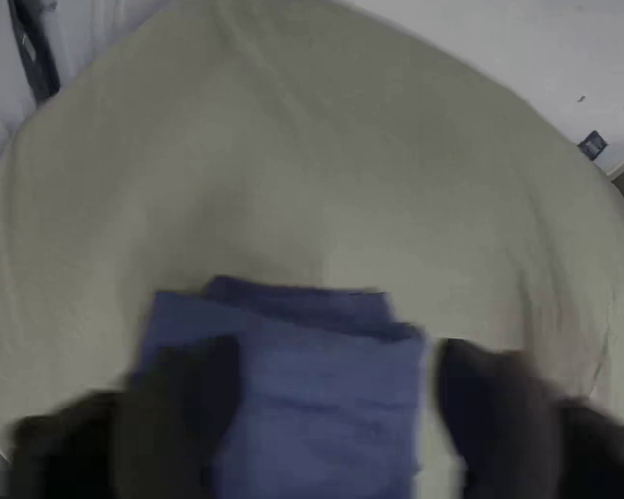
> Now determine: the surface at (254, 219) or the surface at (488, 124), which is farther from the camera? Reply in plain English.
It's the surface at (488, 124).
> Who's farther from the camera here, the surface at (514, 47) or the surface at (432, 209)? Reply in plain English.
I'd go with the surface at (514, 47).
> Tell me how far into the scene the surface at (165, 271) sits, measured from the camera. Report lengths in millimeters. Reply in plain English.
It's about 220 mm away.
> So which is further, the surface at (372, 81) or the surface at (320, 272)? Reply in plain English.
The more distant is the surface at (372, 81).
